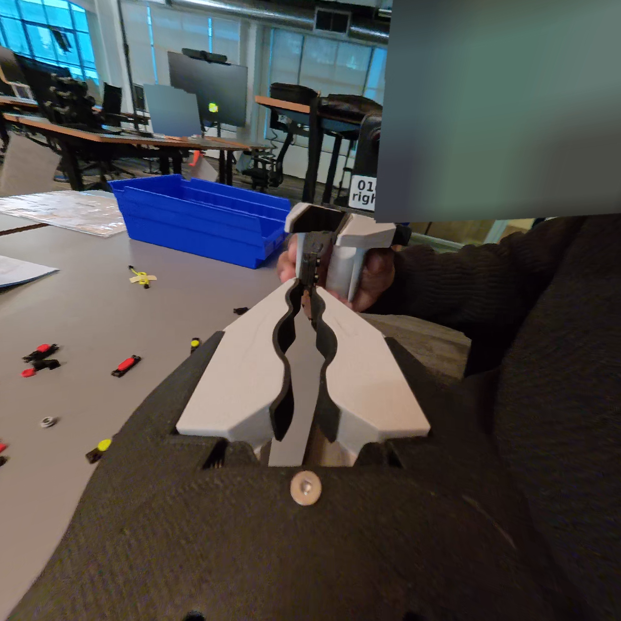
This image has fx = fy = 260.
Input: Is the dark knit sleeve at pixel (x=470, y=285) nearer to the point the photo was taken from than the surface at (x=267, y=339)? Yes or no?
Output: no
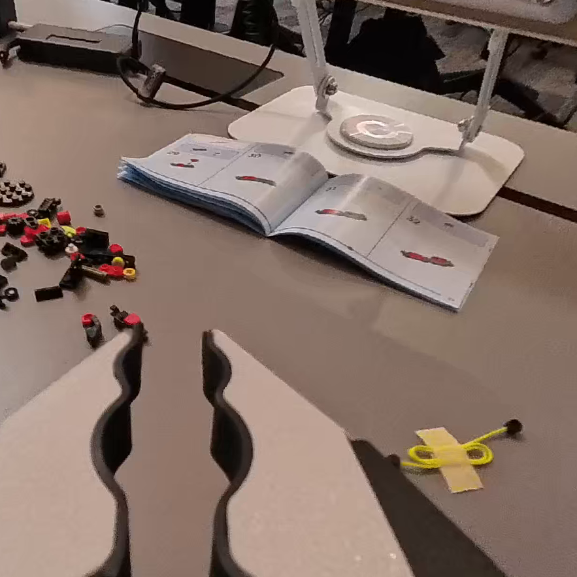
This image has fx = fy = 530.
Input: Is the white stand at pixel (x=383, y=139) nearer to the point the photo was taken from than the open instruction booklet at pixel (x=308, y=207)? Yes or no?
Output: no
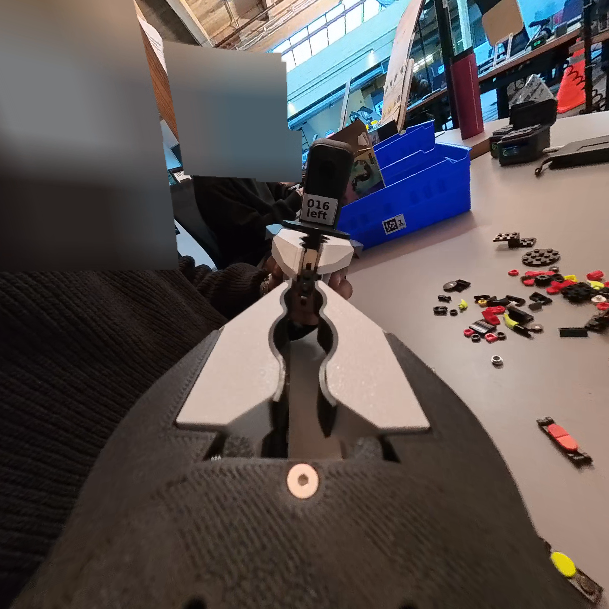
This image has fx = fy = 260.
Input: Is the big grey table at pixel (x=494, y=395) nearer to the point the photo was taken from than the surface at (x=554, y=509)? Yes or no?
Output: no
